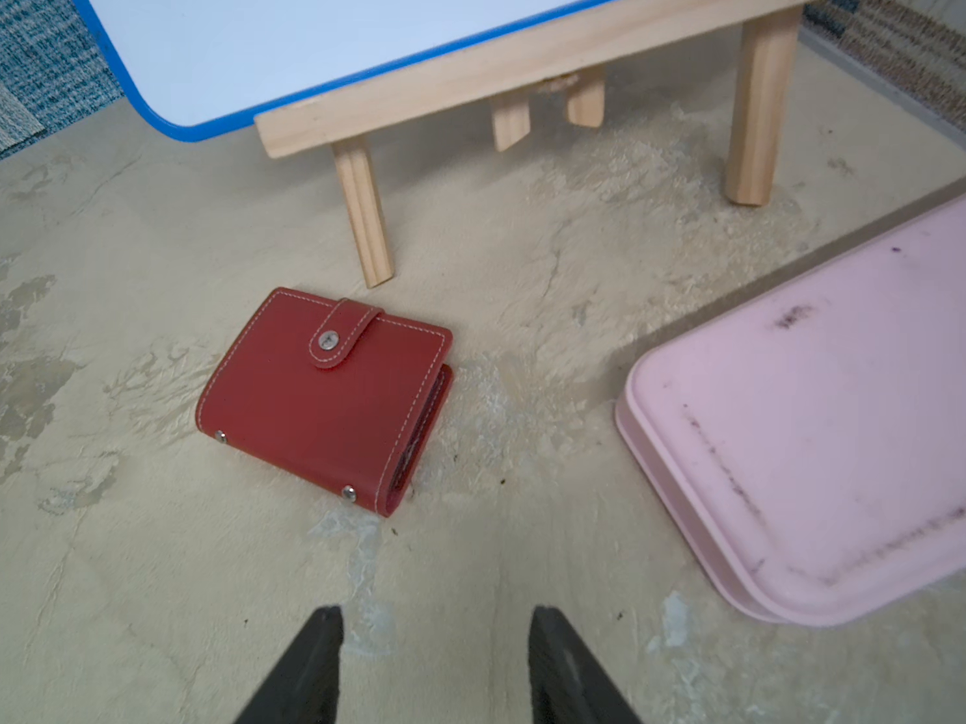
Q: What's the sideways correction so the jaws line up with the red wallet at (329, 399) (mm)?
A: 48 to the left
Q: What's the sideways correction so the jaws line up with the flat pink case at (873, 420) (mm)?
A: 133 to the right
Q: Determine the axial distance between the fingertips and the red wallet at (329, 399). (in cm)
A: 10.9
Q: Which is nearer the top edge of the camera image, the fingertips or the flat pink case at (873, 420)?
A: the flat pink case at (873, 420)
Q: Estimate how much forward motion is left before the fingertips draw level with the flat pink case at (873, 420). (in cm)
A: 5.3
